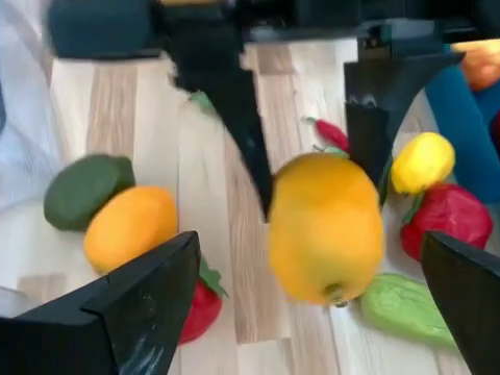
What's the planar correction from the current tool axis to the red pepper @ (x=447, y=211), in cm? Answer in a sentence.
The alignment correction needed for the red pepper @ (x=447, y=211) in the gripper's own frame is 11.4 cm right and 4.9 cm down.
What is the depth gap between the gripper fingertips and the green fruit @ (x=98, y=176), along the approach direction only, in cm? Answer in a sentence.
The forward offset of the green fruit @ (x=98, y=176) from the gripper's fingertips along the approach axis is 16.3 cm.
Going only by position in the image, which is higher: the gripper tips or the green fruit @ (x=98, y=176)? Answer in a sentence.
The green fruit @ (x=98, y=176) is higher in the image.
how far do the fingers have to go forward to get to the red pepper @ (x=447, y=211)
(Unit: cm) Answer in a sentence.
Counting only the direction the gripper points, the red pepper @ (x=447, y=211) is ahead of the jaw tips by 13.6 cm.
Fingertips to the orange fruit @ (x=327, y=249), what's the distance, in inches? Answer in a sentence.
The orange fruit @ (x=327, y=249) is located 1.0 in from the end effector's fingertips.
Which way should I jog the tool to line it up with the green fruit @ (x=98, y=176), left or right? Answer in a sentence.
Relative to the end effector, the green fruit @ (x=98, y=176) falls on the left.
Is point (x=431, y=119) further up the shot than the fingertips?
Yes.
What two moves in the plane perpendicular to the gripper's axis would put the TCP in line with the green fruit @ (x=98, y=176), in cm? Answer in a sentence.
To center the green fruit @ (x=98, y=176) on the tool axis, the gripper moves 15.8 cm left and 3.0 cm down.
